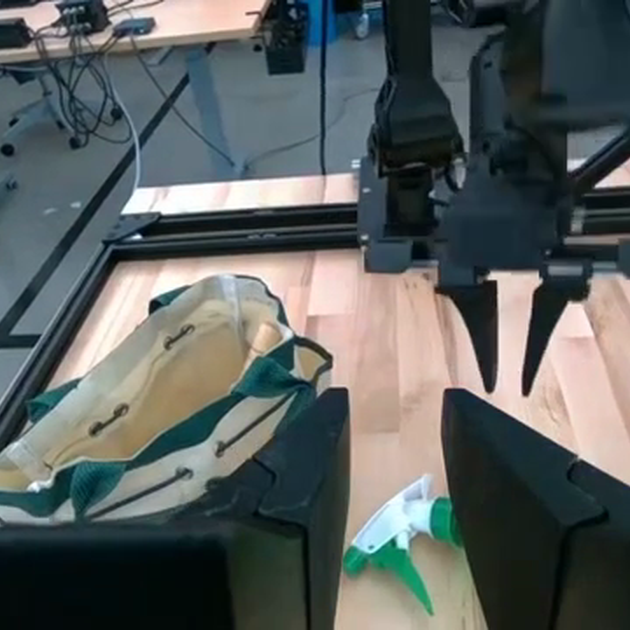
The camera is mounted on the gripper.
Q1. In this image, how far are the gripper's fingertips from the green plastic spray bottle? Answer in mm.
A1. 307mm

